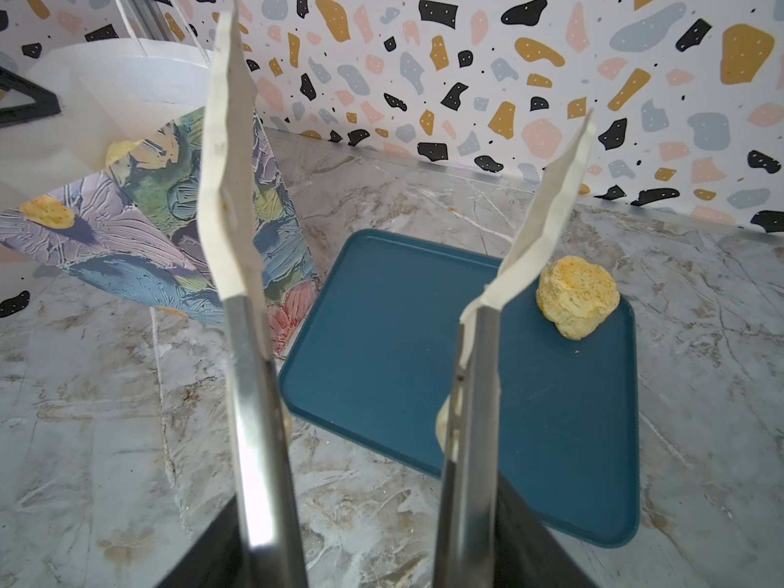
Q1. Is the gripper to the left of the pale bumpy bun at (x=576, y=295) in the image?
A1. Yes.

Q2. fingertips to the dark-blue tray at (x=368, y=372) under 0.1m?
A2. No.

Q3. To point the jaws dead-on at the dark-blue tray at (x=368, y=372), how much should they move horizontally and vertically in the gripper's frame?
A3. Left 0.5cm and down 17.1cm.

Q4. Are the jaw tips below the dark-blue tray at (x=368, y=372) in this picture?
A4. Yes.

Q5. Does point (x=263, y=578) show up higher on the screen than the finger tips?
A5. No.

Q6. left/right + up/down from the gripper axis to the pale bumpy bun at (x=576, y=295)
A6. Right 22.7cm and down 8.1cm.

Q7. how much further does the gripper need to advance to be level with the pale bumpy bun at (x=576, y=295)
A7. About 26.0cm.

